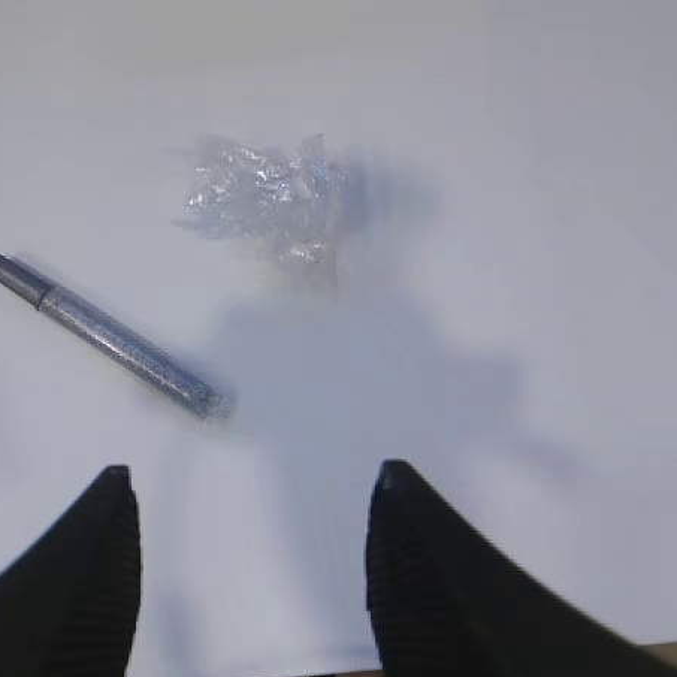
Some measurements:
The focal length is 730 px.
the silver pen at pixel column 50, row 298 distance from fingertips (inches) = 9.5
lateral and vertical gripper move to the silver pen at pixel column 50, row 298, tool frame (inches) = left by 3.5 / down by 2.1
